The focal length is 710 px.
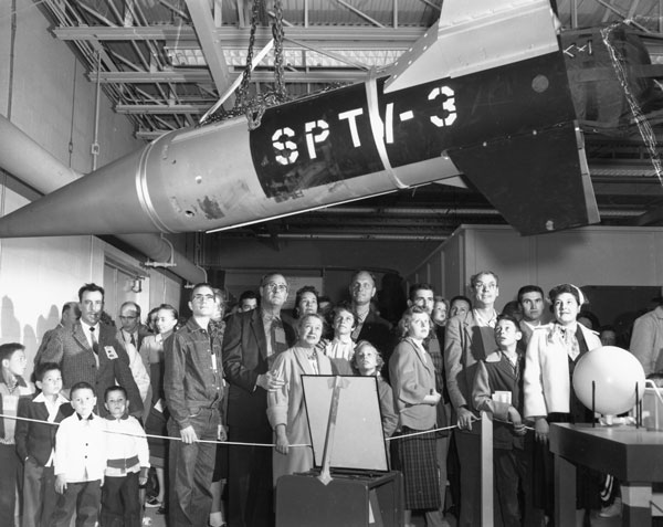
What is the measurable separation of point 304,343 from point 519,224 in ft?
5.92

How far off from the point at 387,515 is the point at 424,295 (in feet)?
5.92

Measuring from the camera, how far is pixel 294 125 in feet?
8.28

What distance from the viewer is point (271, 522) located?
415cm

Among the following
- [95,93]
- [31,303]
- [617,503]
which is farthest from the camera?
[95,93]

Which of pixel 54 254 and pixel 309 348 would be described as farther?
pixel 54 254

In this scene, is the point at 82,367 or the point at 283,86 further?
the point at 82,367

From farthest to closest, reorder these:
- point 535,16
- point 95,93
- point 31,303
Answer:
point 95,93
point 31,303
point 535,16

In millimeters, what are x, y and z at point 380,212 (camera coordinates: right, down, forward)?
(859, -888, 12414)

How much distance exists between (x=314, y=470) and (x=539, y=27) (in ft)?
6.34

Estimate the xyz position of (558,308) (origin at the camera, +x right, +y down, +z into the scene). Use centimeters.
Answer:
(124, 25, 388)

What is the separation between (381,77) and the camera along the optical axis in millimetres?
2494

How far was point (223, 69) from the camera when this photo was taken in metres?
5.96

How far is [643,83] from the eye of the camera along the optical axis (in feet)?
7.92

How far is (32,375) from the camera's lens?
487 cm

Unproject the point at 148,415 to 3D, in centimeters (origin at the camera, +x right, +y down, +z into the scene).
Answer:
(-126, 105, 488)

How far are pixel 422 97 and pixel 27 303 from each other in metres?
4.07

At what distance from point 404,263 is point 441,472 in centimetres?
1086

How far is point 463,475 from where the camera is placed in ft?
13.3

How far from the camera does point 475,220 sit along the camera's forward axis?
13523 millimetres

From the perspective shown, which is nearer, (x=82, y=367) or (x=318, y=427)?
(x=318, y=427)

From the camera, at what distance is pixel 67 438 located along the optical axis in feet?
12.0

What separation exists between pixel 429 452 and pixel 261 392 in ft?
3.42
